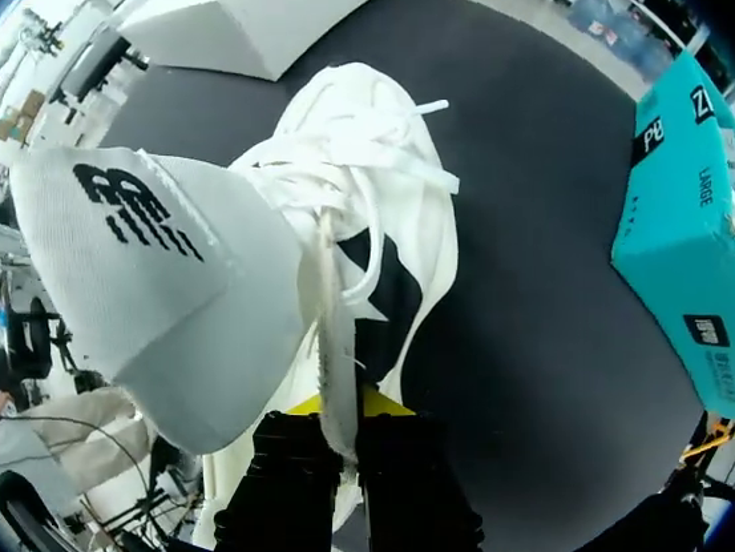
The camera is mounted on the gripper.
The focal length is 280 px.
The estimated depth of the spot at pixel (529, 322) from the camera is 8.1 in.
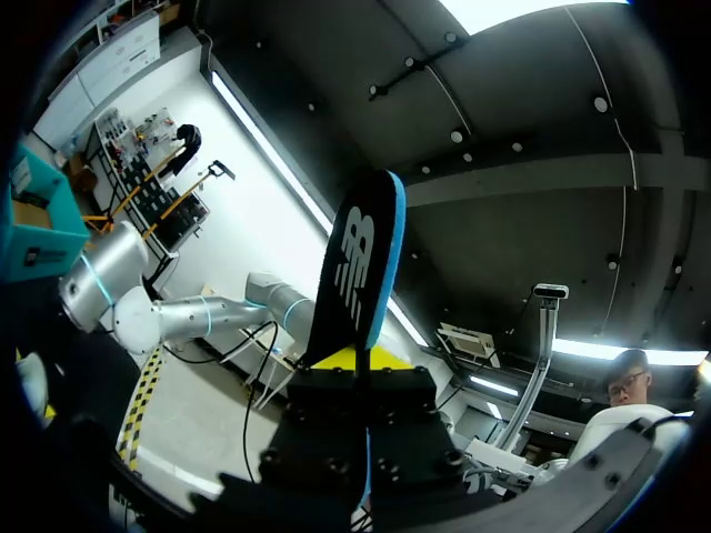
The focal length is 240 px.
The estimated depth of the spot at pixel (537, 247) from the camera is 82.1 in.
